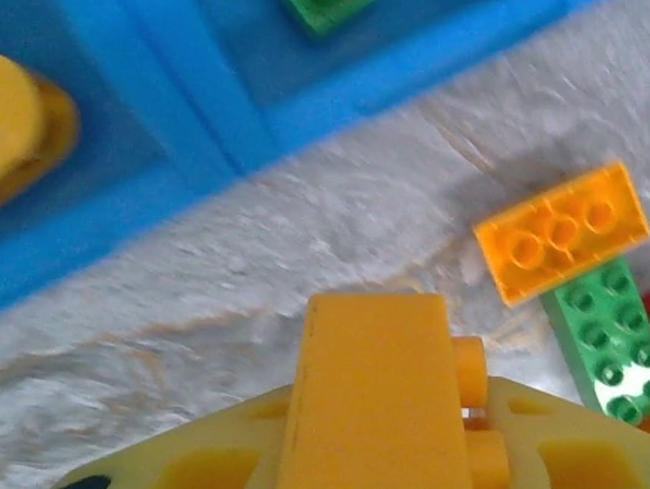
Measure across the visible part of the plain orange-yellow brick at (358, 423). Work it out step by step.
Actual size ≈ 2.0 cm
Edge pixels: (288, 423), (462, 423)
Size in the image = 462 - 288 = 174 px
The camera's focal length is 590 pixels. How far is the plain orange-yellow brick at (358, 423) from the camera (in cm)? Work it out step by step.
Depth = focal length · actual size / size in the image = 590 · 2.0 / 174 = 6.8 cm
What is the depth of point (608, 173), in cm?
22.3
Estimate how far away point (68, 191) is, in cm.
21.1
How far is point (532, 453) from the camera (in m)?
0.07
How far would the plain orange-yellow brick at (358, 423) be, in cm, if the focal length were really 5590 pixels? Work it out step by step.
Depth = focal length · actual size / size in the image = 5590 · 2.0 / 174 = 64.3 cm
